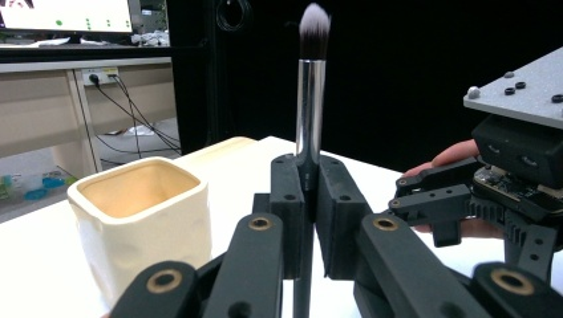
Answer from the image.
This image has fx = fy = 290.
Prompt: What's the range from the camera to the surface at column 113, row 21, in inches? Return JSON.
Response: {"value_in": 60}

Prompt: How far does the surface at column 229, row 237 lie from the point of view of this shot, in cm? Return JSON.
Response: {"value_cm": 34}

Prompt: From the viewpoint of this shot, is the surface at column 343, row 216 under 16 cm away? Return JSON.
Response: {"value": true}

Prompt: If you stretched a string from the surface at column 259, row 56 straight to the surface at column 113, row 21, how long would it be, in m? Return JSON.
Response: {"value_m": 0.88}

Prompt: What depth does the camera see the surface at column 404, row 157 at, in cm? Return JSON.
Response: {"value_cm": 111}

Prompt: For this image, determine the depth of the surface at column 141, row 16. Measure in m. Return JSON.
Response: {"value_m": 3.27}

